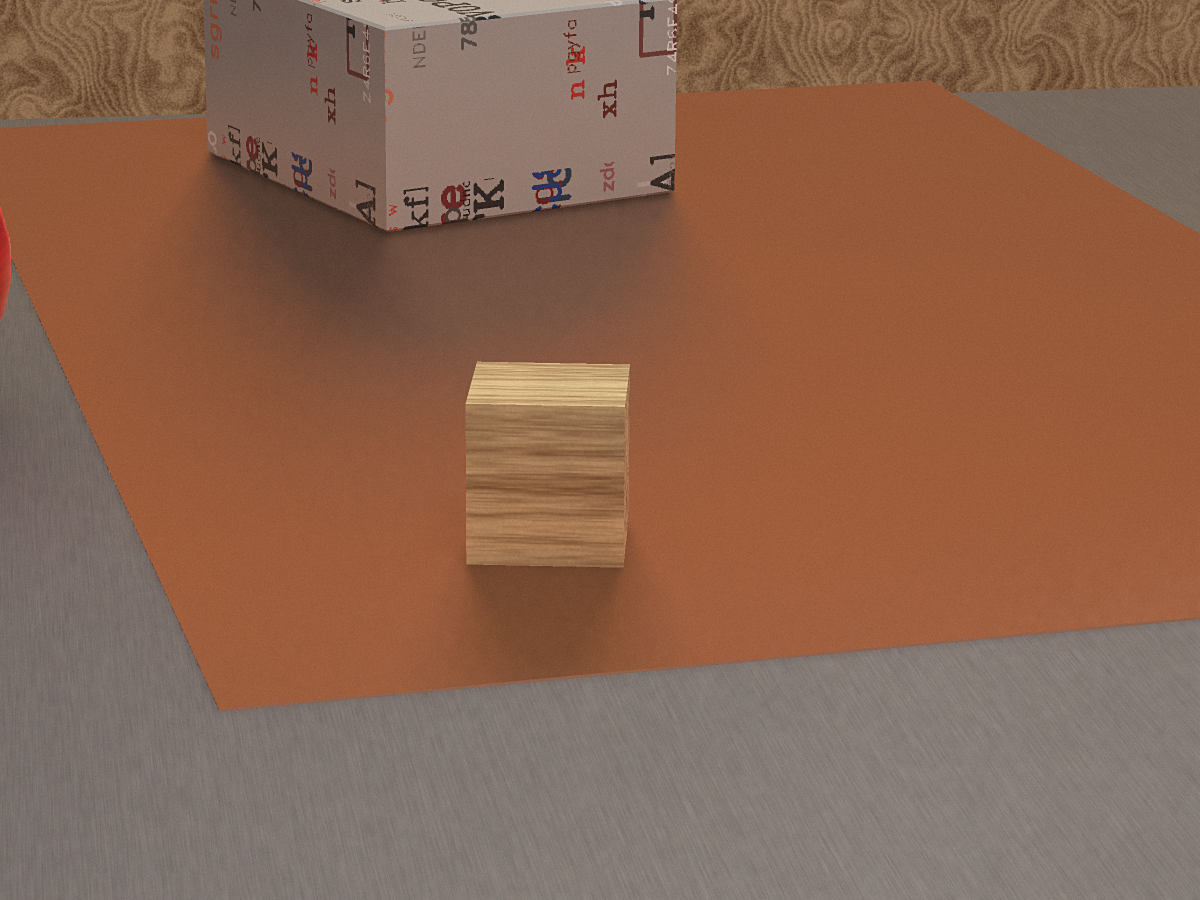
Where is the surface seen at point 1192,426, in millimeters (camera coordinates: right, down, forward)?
(131, -5, 784)

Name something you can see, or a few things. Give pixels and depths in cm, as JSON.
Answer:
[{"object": "block", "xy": [547, 464], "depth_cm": 68.6}]

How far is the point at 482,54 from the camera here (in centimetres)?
94.4

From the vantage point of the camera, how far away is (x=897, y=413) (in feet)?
2.596

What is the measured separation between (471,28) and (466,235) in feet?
0.181

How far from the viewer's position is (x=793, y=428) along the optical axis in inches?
30.71

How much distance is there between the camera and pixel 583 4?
3.149 feet

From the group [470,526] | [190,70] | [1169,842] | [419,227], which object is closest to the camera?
[1169,842]

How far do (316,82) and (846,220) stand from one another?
14.9cm

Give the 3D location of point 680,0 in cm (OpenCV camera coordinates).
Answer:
(2.9, -16.1, 126.4)

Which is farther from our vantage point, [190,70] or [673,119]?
[190,70]

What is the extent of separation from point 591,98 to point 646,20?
2.7 cm

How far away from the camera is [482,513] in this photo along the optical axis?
0.690m

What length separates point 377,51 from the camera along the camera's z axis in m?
0.932

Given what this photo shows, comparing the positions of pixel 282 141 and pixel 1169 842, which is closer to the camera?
pixel 1169 842

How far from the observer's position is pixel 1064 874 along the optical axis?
1.832 ft

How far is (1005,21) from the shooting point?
4.221 feet

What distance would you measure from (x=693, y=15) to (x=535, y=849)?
2.413 feet
